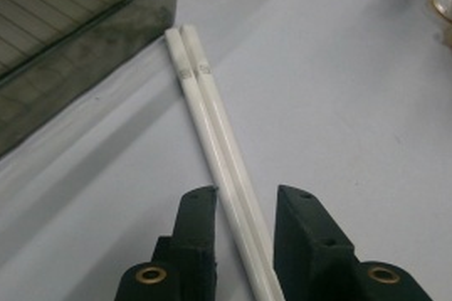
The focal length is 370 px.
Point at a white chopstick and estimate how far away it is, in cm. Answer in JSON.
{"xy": [241, 207], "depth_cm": 14.5}
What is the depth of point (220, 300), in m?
0.12
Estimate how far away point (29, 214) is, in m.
0.13
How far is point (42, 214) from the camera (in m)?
0.13
